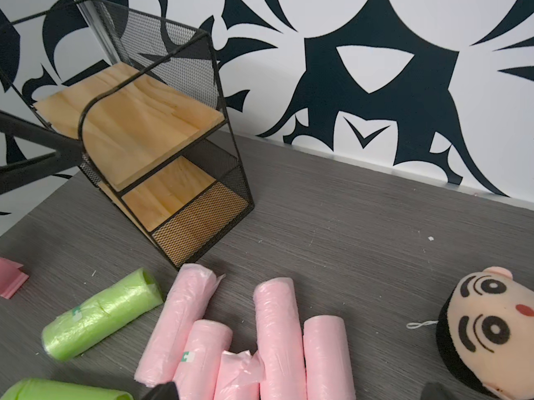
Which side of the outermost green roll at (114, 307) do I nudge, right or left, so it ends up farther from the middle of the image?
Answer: right
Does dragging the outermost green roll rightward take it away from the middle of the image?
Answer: no
